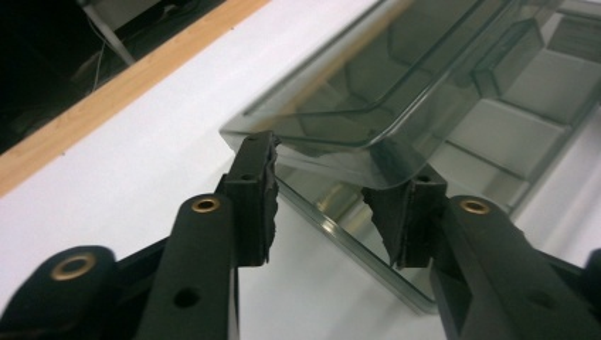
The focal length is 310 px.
Question: how far apart the point at (182,166) and the point at (112,177)
Measure in inches. Just the number.
Answer: 2.4

Question: how far apart the point at (133,61) and the point at (383,218)
Measure in inches. Just the number.
Answer: 65.1

Question: how far apart the point at (172,21) and the point at (90,170)
Measure in inches. Just the number.
Answer: 72.5

Question: Let me know the depth of the point at (172,21). Measure in inches. Just the number.
Answer: 69.9

Question: Please identify which of the point at (383,218) and the point at (29,251) is nearest the camera.
Answer: point at (383,218)

Question: Along the viewing direction, how far away is the point at (133,61), in inches? Just the number.
Answer: 56.9

Question: Tell me how far into the scene the point at (112,177) sits, measured from the camera. Measure in inches. Just the number.
Answer: 9.5

